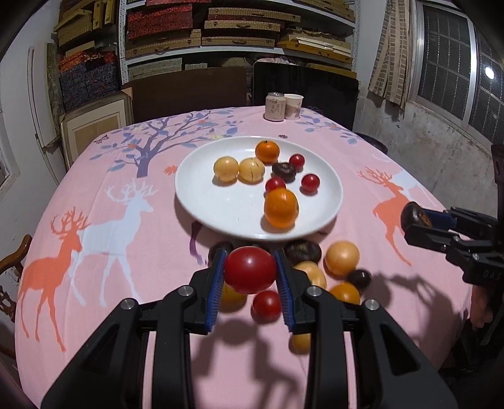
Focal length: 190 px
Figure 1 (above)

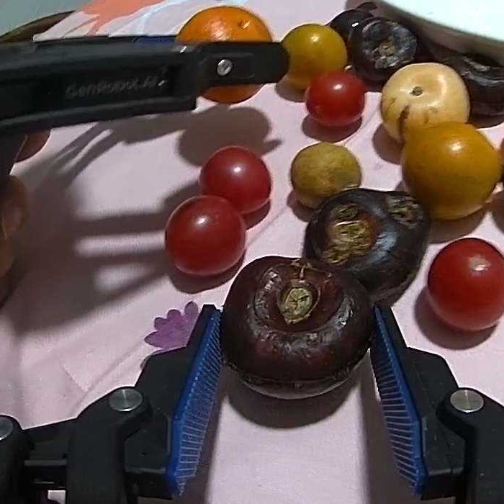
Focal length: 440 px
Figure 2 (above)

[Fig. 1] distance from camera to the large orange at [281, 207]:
217 millimetres
